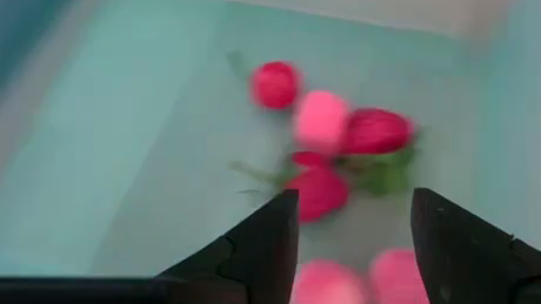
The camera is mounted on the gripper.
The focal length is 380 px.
After mirroring the image top-to-bottom, is the pale pink fruit at (399,294) on the right or left side?
Answer: right
If someone viewed this photo upside down, would the pale pink fruit at (399,294) look higher than the red strawberry at (379,129) to them?
Answer: yes
